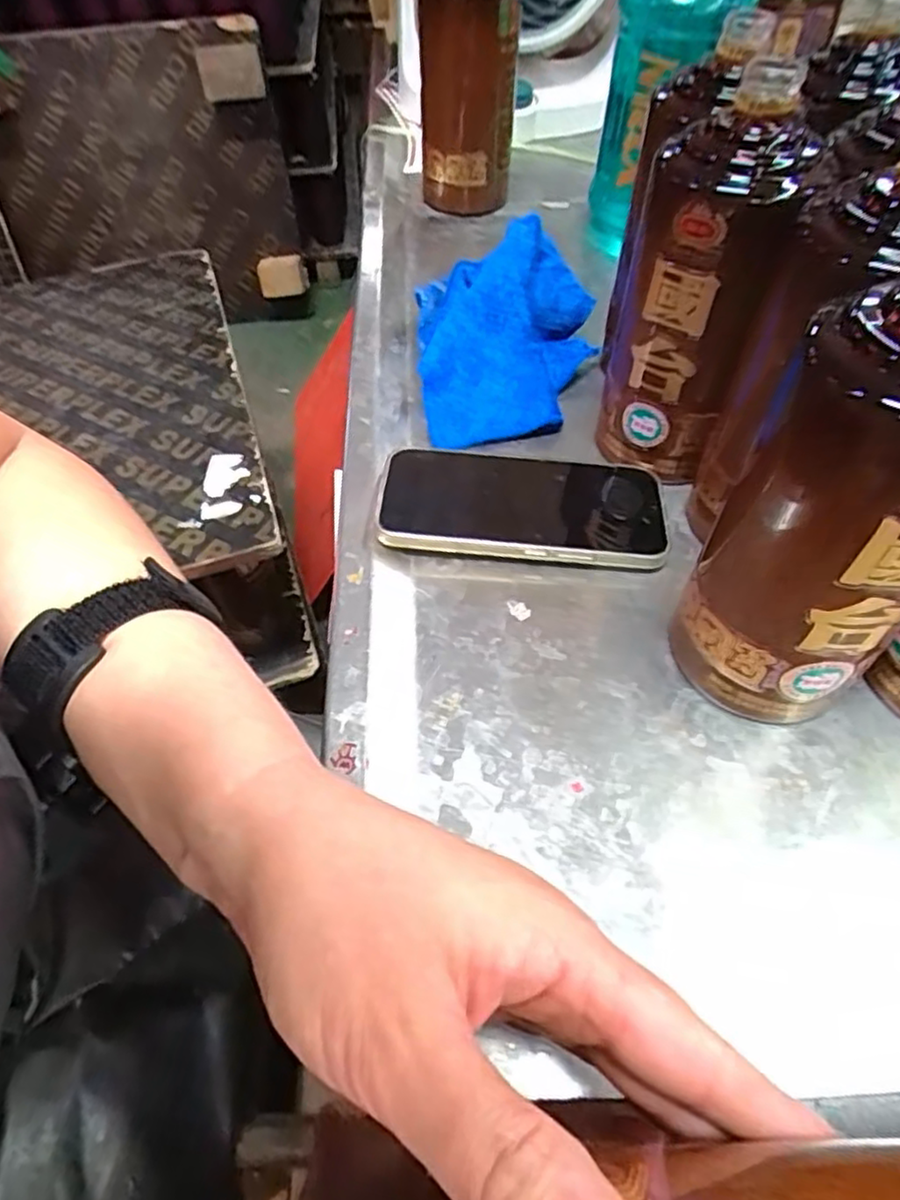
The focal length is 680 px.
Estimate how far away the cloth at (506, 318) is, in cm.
46.1
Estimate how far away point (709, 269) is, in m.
0.312
